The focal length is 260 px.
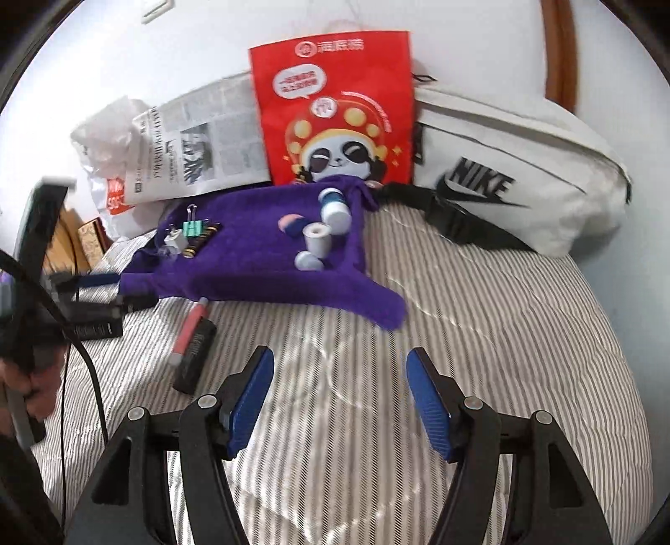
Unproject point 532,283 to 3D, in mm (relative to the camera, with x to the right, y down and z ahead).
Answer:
(226, -2, 244)

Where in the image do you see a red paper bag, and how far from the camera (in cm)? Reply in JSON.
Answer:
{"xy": [335, 109], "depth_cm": 30.5}

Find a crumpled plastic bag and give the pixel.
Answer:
(109, 138)

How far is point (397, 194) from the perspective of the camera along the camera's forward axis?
1.208ft

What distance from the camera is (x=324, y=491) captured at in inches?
5.21

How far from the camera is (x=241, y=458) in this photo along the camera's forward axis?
149 millimetres

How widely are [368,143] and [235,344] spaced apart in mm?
318

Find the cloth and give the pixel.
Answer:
[259,268]

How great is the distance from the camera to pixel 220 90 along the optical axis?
284 mm

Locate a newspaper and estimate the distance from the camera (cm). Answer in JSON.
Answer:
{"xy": [201, 142], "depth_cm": 34.1}

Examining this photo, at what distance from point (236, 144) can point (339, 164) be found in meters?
0.173

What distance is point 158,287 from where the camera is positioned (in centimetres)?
26.5

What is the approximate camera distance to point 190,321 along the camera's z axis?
0.235 meters

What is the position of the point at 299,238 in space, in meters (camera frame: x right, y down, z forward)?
(-0.053, -0.060, 0.328)

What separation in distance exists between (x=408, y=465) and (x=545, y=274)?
275 mm

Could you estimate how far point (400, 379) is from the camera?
0.189 metres

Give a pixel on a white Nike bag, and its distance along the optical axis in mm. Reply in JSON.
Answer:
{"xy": [502, 180], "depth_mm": 257}

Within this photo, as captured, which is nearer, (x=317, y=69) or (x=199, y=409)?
(x=199, y=409)

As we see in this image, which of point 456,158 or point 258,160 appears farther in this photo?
point 258,160

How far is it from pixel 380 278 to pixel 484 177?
0.636ft

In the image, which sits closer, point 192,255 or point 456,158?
point 456,158

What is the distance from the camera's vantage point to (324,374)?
7.85 inches
